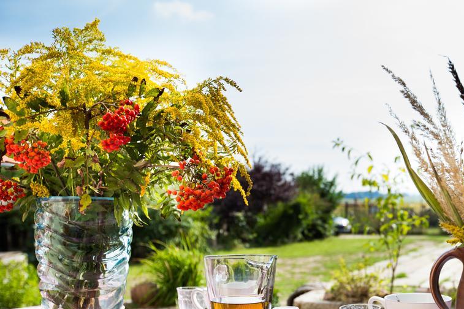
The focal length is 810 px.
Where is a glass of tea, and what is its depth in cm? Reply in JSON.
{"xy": [239, 305], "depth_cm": 131.4}
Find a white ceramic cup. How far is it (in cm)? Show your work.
Location: (407, 307)
Edges: (368, 305), (450, 301)
Apparent size = √((450 - 368)² + (305 - 301)²) = 82 px
Real size ≈ 14.8 cm
Distance from the camera = focal length × real size / apparent size = 810 × 14.8 / 82 = 146.2 cm
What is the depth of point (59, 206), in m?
1.42
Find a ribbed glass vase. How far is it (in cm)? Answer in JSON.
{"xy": [81, 270], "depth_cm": 141.6}
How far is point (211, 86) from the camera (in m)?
1.41
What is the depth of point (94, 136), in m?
1.38
